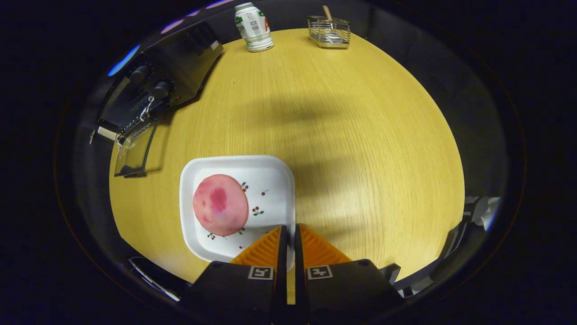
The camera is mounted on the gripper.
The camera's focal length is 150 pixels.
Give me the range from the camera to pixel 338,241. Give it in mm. About 145 mm
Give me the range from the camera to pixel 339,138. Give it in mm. About 166 mm
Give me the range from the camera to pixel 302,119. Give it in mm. About 176 mm
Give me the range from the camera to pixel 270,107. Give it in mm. About 185 mm
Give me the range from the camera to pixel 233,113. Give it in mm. About 192 mm
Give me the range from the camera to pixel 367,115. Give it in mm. About 167 mm
